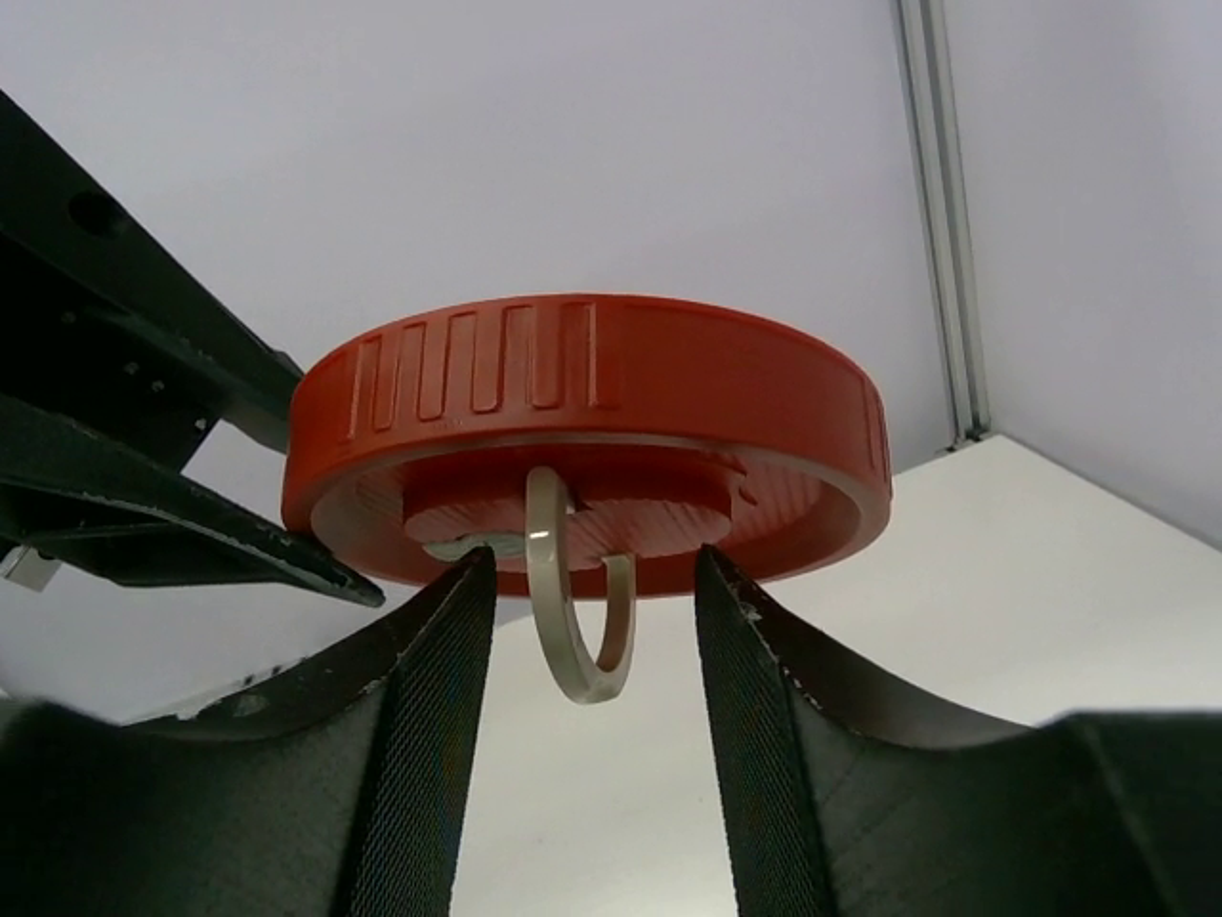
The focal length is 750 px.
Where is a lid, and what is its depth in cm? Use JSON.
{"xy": [592, 428], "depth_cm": 9.8}
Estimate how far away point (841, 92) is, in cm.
65.9
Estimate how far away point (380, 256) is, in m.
0.642
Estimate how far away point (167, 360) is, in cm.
14.6
